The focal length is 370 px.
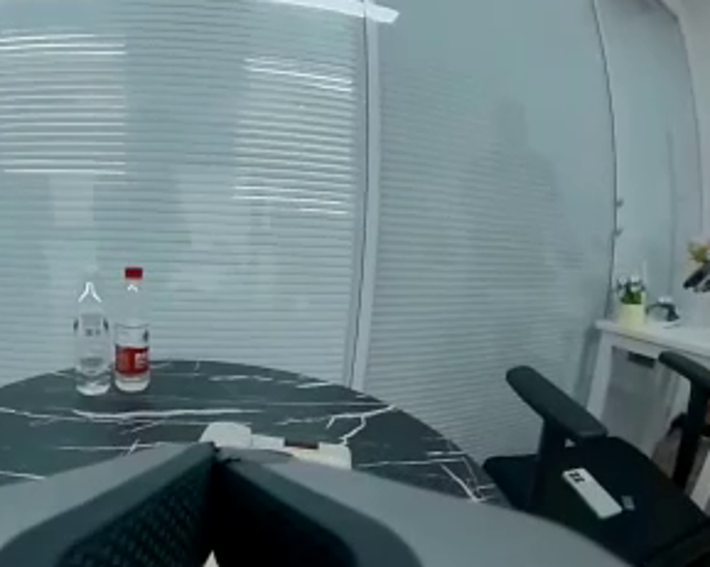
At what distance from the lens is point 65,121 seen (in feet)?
1.922

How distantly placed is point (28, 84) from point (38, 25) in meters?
0.153

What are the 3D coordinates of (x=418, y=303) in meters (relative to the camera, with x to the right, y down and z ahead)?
(0.167, 0.051, 1.016)

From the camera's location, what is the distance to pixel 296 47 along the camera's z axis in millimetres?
790

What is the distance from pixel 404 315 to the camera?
1.001 meters

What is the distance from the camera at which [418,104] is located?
941 millimetres

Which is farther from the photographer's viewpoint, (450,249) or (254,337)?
(450,249)

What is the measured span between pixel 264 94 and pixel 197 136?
0.185 metres

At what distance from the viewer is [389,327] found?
98.6cm

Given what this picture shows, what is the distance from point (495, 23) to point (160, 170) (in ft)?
3.549

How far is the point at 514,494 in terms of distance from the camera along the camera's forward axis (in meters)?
0.894

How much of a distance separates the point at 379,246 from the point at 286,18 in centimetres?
60.0

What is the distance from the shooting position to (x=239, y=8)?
0.718m

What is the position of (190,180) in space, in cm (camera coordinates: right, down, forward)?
(-34.7, -22.9, 73.1)

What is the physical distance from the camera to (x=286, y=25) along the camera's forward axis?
772 millimetres

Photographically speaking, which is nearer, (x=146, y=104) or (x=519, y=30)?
(x=146, y=104)

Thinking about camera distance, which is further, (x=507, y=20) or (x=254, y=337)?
(x=507, y=20)

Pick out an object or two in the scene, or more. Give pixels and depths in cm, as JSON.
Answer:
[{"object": "telephone", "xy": [276, 440], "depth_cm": 39.2}]
